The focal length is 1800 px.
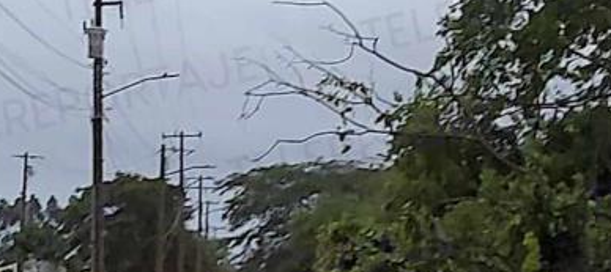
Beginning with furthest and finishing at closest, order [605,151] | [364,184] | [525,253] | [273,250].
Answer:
1. [273,250]
2. [364,184]
3. [605,151]
4. [525,253]

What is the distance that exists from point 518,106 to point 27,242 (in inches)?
1863

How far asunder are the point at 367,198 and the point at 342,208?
44 centimetres

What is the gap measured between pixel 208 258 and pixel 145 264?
81.5 inches

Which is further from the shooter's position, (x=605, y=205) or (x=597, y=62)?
(x=597, y=62)

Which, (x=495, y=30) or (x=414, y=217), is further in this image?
(x=495, y=30)

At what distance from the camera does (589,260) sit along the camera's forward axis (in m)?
9.28

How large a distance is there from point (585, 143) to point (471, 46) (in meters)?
2.00

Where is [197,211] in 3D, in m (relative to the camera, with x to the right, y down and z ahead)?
(-3.81, 2.67, 63.96)

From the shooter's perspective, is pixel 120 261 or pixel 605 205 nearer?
pixel 605 205

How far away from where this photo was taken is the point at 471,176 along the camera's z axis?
39.8 feet

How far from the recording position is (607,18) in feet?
42.7

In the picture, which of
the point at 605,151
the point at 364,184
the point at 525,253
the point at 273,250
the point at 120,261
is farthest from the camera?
the point at 120,261

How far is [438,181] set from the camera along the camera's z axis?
12.4 m

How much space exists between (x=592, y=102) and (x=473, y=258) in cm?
340

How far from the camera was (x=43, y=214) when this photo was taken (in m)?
71.5

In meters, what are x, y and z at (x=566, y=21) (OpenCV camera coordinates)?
(1.92, -0.85, 13.26)

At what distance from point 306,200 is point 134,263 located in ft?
128

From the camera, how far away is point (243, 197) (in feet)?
80.0

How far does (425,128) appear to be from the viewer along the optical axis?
11.2 m

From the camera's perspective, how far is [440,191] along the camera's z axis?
1238cm

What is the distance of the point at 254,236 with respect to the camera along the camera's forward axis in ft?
78.8

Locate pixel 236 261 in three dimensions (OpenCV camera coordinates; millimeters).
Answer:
(-1025, 1885, 27089)
